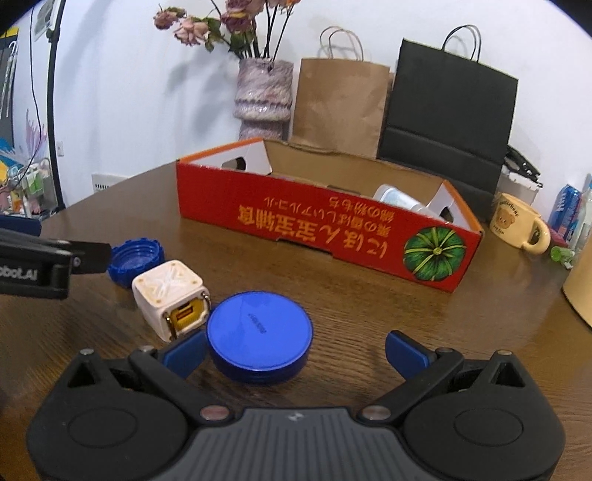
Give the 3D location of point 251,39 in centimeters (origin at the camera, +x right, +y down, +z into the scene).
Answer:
(-9.9, -48.7, 43.2)

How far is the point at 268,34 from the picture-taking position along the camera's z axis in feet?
1.339

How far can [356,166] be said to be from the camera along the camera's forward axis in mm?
434

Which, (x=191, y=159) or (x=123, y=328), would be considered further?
(x=191, y=159)

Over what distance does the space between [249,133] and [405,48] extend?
391 mm

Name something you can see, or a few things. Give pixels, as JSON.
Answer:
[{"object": "pale bottle", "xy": [400, 200]}]

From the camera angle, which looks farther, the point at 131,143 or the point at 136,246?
the point at 131,143

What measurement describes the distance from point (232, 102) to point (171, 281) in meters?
0.675

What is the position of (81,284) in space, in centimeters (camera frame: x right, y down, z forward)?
(-19.8, 1.6, 19.4)

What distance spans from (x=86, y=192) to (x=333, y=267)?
1413 mm

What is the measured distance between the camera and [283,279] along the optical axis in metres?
0.240

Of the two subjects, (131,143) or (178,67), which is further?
(131,143)

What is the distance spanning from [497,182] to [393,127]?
24.3cm

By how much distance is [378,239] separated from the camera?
24.8 cm

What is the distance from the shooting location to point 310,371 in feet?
0.540

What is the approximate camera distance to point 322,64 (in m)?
0.493

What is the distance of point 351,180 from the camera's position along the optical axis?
45.0cm

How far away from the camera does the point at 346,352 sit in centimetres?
18.0
